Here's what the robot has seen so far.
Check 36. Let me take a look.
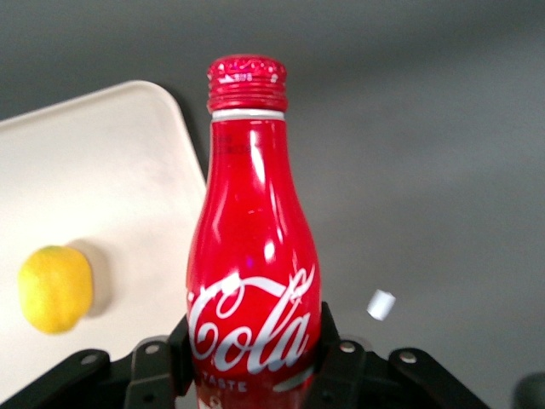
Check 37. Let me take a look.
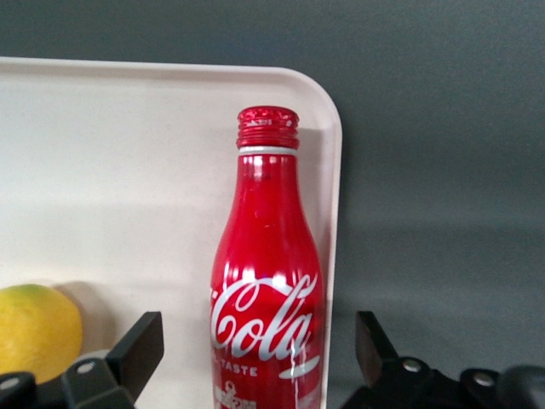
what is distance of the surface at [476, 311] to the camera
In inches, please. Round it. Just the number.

7

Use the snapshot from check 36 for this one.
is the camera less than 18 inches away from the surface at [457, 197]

yes

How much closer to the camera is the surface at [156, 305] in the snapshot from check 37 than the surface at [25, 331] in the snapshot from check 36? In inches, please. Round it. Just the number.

5

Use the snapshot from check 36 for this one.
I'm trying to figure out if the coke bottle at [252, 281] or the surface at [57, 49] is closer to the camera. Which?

coke bottle at [252, 281]

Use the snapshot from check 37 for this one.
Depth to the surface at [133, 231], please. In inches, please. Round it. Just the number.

7

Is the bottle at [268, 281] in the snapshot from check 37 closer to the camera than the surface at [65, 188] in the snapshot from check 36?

yes

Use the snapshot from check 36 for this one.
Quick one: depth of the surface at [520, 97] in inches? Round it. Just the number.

13

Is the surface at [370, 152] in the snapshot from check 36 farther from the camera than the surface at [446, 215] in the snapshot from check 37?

yes

